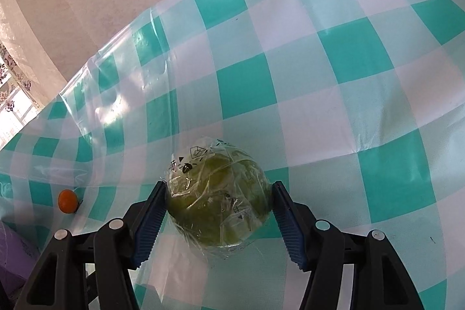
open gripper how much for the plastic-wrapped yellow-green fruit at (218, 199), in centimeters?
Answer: A gripper closing on the plastic-wrapped yellow-green fruit at (218, 199) needs an opening of about 5.4 cm.
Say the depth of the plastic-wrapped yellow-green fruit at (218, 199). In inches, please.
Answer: The camera is separated from the plastic-wrapped yellow-green fruit at (218, 199) by 3.5 in.
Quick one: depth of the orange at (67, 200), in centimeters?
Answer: In camera coordinates, the orange at (67, 200) has a depth of 25.9 cm.
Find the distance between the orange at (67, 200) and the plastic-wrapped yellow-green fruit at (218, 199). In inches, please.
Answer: The plastic-wrapped yellow-green fruit at (218, 199) lies at a distance from the orange at (67, 200) of about 12.7 in.
